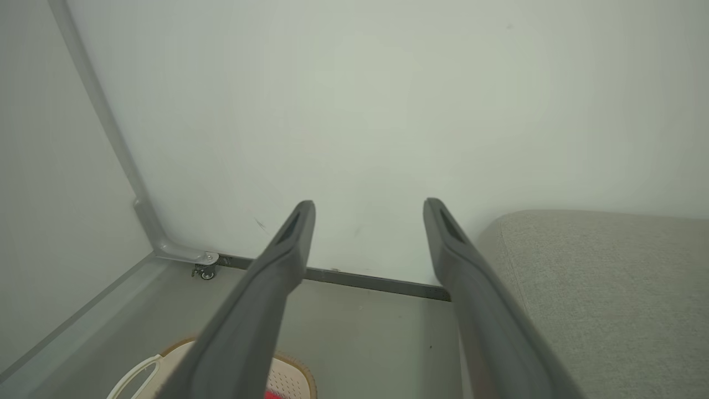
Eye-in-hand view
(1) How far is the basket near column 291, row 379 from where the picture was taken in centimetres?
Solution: Around 43.7 cm.
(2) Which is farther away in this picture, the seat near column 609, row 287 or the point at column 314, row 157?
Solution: The point at column 314, row 157 is further away.
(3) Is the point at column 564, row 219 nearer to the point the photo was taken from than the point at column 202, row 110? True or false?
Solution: True
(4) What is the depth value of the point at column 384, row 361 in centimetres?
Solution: Maybe 57.1 cm.
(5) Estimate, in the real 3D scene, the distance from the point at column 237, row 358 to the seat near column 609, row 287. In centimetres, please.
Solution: 36.5 cm or so.
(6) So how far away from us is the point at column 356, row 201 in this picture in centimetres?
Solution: It's roughly 59.3 cm from the lens.
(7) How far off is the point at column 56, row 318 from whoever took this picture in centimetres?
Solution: It's roughly 55.0 cm from the lens.
